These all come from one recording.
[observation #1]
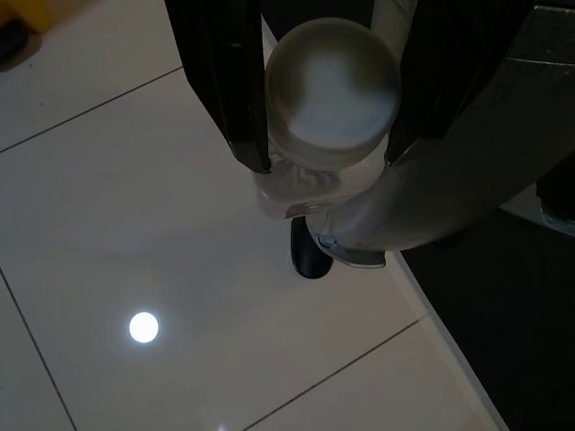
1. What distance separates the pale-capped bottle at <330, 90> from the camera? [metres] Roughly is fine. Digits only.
0.09
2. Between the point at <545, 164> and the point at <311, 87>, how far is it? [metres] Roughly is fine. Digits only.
0.11
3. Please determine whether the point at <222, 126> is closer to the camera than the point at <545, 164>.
Yes.
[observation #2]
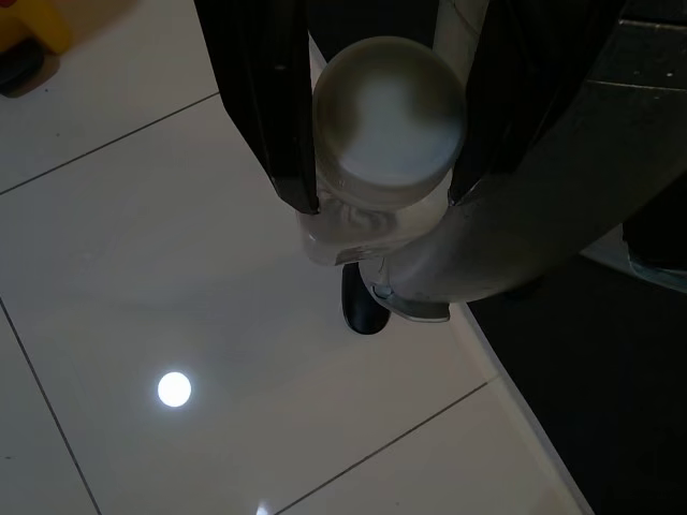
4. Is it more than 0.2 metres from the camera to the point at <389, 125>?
No.
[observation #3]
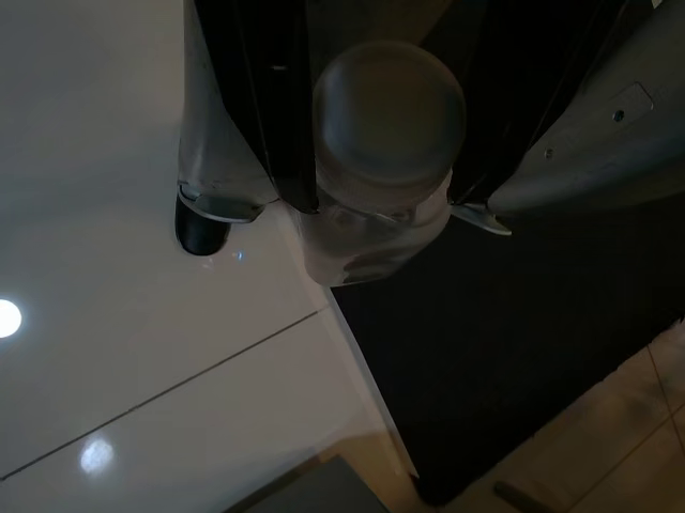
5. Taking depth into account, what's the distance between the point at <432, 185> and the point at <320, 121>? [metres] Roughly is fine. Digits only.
0.03
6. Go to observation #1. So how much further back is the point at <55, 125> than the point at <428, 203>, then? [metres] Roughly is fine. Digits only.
0.45
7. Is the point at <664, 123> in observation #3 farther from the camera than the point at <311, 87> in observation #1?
Yes.
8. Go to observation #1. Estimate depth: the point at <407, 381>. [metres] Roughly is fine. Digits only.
0.59
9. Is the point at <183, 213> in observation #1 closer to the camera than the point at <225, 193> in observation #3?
No.
